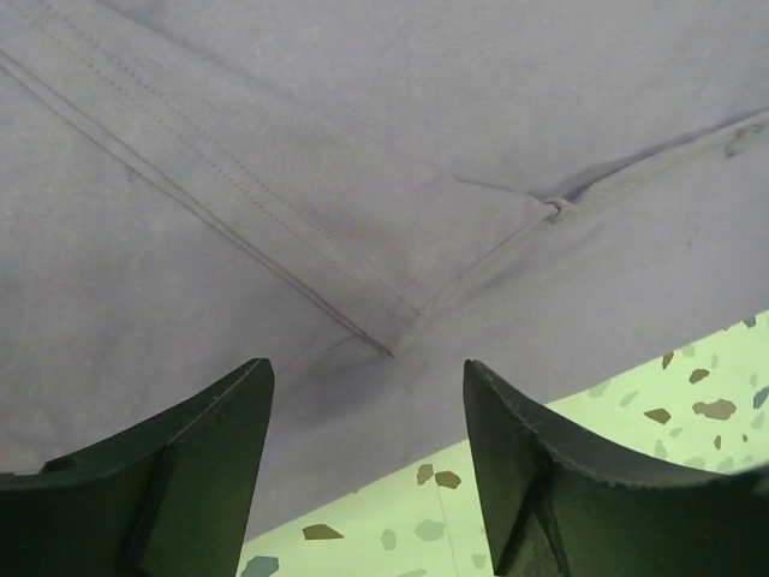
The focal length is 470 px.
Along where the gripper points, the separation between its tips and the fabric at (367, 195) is 69 millimetres.
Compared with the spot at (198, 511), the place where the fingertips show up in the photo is higher.
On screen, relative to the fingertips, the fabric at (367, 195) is higher.
